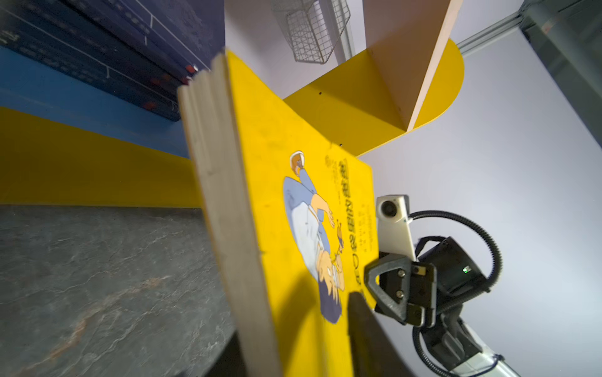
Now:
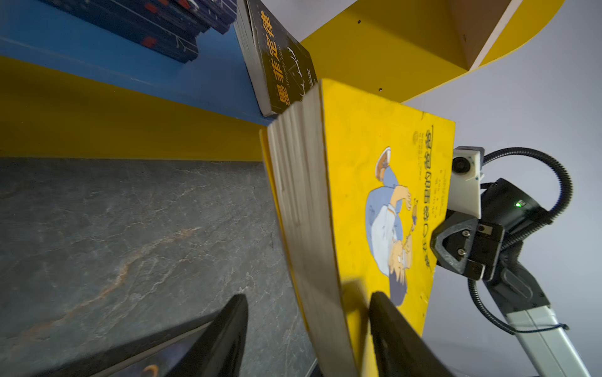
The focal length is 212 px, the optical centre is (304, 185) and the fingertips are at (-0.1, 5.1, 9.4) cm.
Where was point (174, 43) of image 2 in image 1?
[170, 107]
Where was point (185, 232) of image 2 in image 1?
[153, 282]
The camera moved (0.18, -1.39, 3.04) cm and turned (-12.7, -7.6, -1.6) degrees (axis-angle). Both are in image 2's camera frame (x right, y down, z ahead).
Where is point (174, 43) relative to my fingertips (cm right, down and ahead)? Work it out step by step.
In image 1: (170, 107)
Lens distortion: small
Corrected for the turn = (170, 107) rotated by (12.7, 7.6, 1.6) degrees = (197, 53)
Shift in x = 197 - 174 = 23 px
Pixels from centre = 197 - 304 = -107 px
Depth = (focal length · move right - pixels from centre · move ahead) / shift = (212 · 0.18 - (-107) · 3.04) / 23 = (38.16 - (-325.28)) / 23 = 363.44 / 23 = 15.8 cm
Right of the camera ≈ -9.8 cm
Down from the camera ≈ -9.9 cm
Offset = (right, down, depth) - fingertips = (-9.8, -9.9, 15.8) - (-0.1, 5.1, 9.4) = (-9.7, -15.0, 6.4) cm
Between the fingers? no
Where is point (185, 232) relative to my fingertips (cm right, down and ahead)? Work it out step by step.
In image 1: (153, 282)
Lens distortion: small
Corrected for the turn = (153, 282) rotated by (12.7, 7.6, 1.6) degrees = (198, 221)
Shift in x = 198 - 185 = 13 px
Pixels from centre = 198 - 304 = -106 px
Depth = (focal length · move right - pixels from centre · move ahead) / shift = (212 · 0.18 - (-106) · 3.04) / 13 = (38.16 - (-322.24)) / 13 = 360.4 / 13 = 27.7 cm
Right of the camera ≈ -15.7 cm
Down from the camera ≈ 5.8 cm
Offset = (right, down, depth) - fingertips = (-15.7, 5.8, 27.7) - (-0.1, 5.1, 9.4) = (-15.6, 0.7, 18.3) cm
Between the fingers? no
